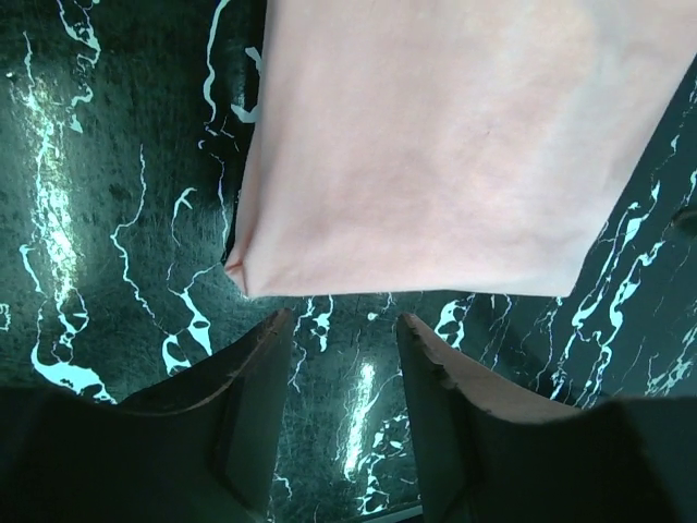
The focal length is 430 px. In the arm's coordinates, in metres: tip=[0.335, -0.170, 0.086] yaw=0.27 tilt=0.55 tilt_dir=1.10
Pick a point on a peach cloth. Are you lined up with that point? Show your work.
Peach cloth: pixel (447, 144)
Spot straight below the gripper: (300, 257)
Error right in the picture: about 0.072 m
Error up in the picture: about 0.046 m
Picture right, in the arm's axes = (cos(yaw), sin(yaw)) = (cos(0.27), sin(0.27)) = (0.964, 0.267)
Picture up, in the arm's axes = (-sin(yaw), cos(yaw)) = (-0.267, 0.964)
Move = error right * picture right + error up * picture up = 0.072 * (0.964, 0.267) + 0.046 * (-0.267, 0.964) = (0.057, 0.064) m
Target = tip + move = (0.335, -0.170) + (0.057, 0.064) = (0.392, -0.106) m
Distance to move = sqrt(0.057^2 + 0.064^2) = 0.086 m
Lined up (within 0.02 m)? 0.086 >= 0.02, so no
